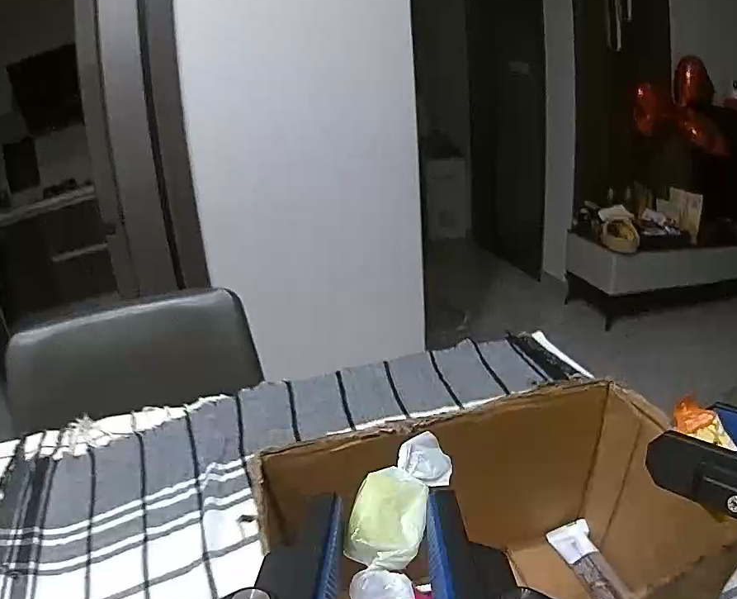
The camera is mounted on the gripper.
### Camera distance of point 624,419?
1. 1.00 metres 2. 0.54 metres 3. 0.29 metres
3. 0.29 metres

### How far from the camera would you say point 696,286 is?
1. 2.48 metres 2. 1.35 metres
1. 2.48 metres

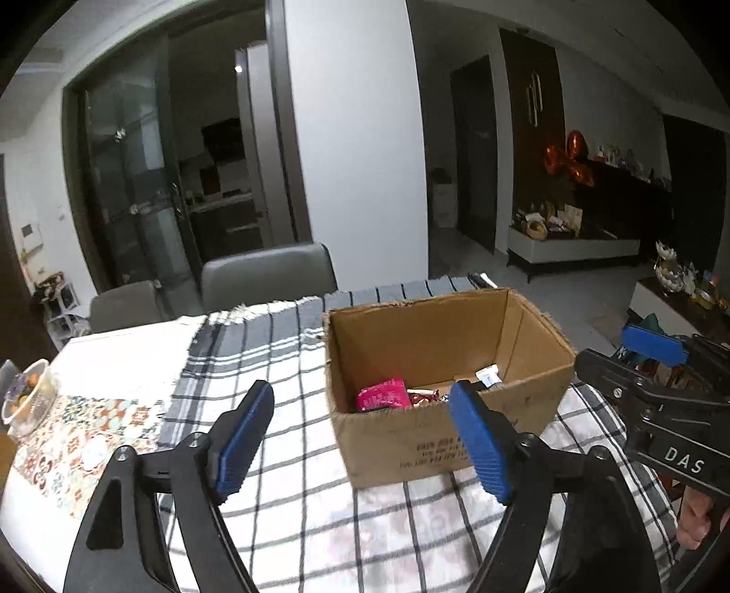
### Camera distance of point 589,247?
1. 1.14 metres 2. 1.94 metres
2. 1.94 metres

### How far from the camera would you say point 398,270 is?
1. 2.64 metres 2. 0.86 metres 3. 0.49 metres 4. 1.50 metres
4. 1.50 metres

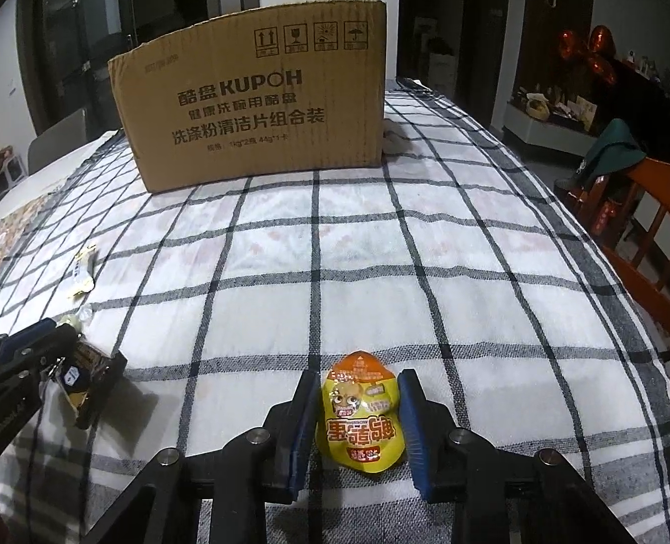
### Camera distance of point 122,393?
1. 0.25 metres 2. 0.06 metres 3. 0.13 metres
3. 0.13 metres

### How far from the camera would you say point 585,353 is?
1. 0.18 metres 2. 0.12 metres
2. 0.12 metres

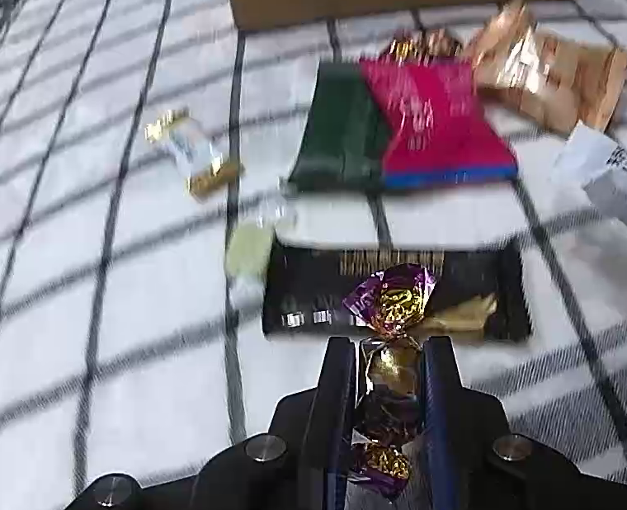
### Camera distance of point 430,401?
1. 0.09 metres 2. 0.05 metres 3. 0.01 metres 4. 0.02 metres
1. 0.09 metres

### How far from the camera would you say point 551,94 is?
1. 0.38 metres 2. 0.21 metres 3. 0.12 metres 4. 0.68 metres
2. 0.21 metres

